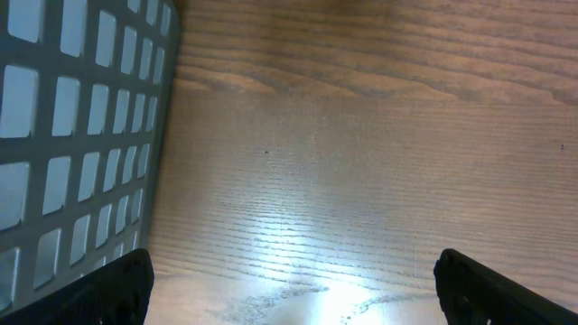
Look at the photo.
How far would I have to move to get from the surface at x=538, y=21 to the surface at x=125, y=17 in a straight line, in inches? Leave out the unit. 12.4
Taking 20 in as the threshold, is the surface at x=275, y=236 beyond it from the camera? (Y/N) N
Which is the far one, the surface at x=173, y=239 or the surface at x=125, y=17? surface at x=173, y=239
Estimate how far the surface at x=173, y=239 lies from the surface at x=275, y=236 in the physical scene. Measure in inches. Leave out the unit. 4.0
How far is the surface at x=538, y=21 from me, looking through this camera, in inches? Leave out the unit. 9.6
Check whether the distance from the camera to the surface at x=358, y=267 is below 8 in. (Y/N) N
